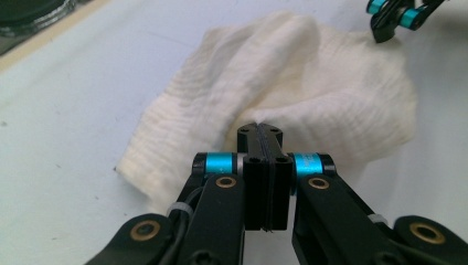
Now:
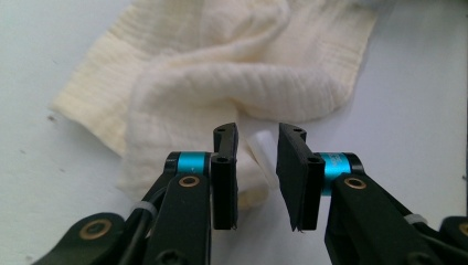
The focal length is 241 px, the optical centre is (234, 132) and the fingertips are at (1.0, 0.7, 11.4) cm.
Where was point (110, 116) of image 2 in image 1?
[151, 172]
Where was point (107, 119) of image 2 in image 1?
[149, 176]
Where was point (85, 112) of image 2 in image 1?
[136, 174]
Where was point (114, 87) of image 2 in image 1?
[159, 146]
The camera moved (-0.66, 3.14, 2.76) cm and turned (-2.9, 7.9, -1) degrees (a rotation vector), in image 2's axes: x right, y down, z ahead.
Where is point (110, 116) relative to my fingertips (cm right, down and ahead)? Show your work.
In image 1: (151, 172)
Lens distortion: small
With the camera's turn undone = (151, 172) rotated by (2.9, -7.9, 1) degrees = (112, 160)
Shift in y = 160 - 116 = 44 px
Pixels from centre = 160 - 132 = 28 px
Depth = (focal length * move down - pixels from centre * move ahead) / shift = (241 * 3.14 - 28 * 2.76) / 44 = (756.74 - 77.28) / 44 = 679.46 / 44 = 15.4 cm
Right of the camera = (x - centre x) * depth / focal length = (110 - 234) * 15.4 / 241 = -7.9 cm
Down from the camera = (y - centre y) * depth / focal length = (116 - 132) * 15.4 / 241 = -1.0 cm
Offset = (right, down, depth) - fingertips = (-7.9, -1.0, 15.4) - (1.0, 0.7, 11.4) = (-8.9, -1.7, 4.0) cm
Would the fingertips close on that exact spot? no
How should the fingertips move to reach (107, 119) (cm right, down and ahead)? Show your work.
In image 1: (149, 176)
Lens distortion: small
With the camera's turn undone = (149, 176) rotated by (2.9, -7.9, 1) degrees = (110, 164)
Shift in y = 164 - 119 = 45 px
Pixels from centre = 164 - 132 = 32 px
Depth = (focal length * move down - pixels from centre * move ahead) / shift = (241 * 3.14 - 32 * 2.76) / 45 = (756.74 - 88.32) / 45 = 668.42 / 45 = 14.9 cm
Right of the camera = (x - centre x) * depth / focal length = (107 - 234) * 14.9 / 241 = -7.9 cm
Down from the camera = (y - centre y) * depth / focal length = (119 - 132) * 14.9 / 241 = -0.8 cm
Offset = (right, down, depth) - fingertips = (-7.9, -0.8, 14.9) - (1.0, 0.7, 11.4) = (-8.9, -1.5, 3.5) cm
Would the fingertips close on that exact spot? no
